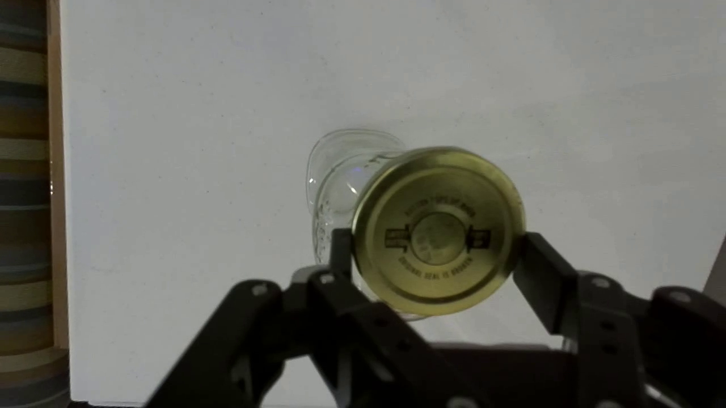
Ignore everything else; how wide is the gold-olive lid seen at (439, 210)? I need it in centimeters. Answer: 6.5
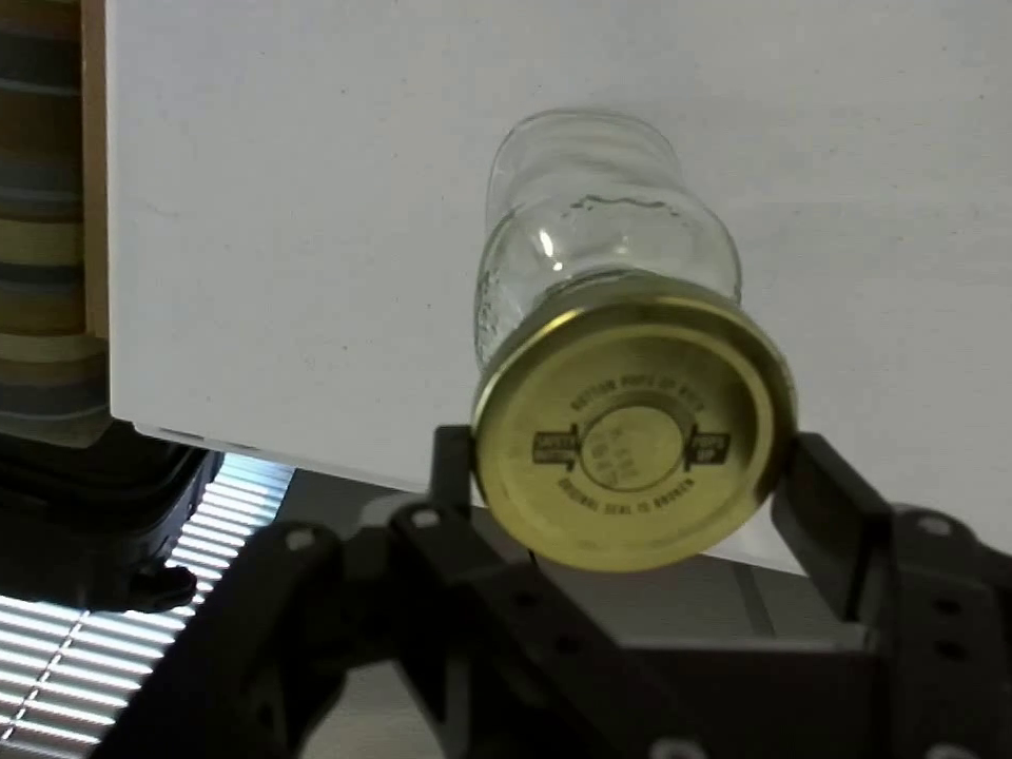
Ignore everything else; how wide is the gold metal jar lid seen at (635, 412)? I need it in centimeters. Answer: 6.5
